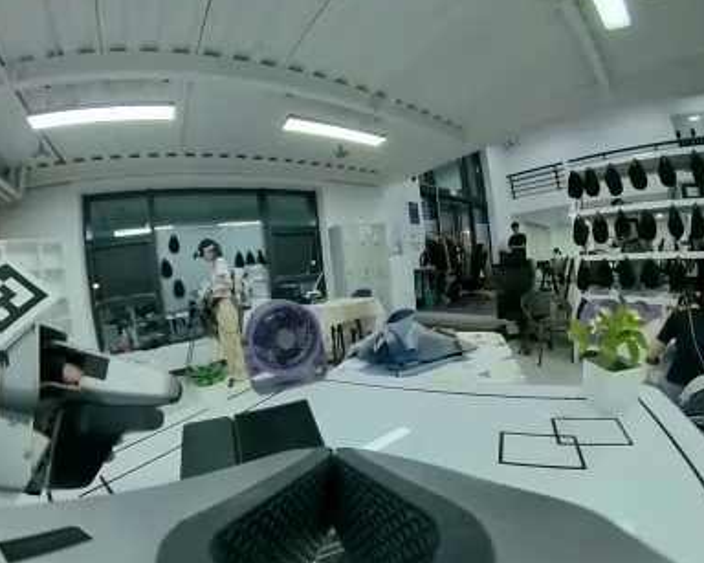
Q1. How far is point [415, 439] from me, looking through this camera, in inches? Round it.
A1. ~13 inches

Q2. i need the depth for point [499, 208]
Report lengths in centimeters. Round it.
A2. ~555 centimeters

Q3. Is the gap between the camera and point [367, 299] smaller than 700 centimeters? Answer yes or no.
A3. Yes

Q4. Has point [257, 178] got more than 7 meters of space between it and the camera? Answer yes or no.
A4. No

